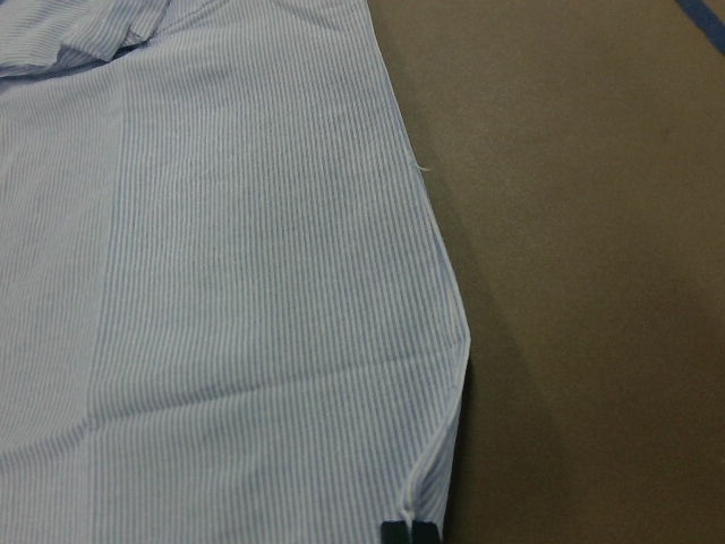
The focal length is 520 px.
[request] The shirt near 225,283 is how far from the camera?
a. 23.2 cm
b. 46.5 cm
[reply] a
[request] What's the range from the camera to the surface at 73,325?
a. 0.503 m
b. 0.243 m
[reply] b
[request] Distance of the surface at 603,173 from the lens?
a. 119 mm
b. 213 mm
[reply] b
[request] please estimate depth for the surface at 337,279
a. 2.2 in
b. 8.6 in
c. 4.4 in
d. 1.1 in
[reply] b
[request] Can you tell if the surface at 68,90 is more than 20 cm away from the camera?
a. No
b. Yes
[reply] b
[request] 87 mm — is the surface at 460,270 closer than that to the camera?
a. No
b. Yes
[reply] a
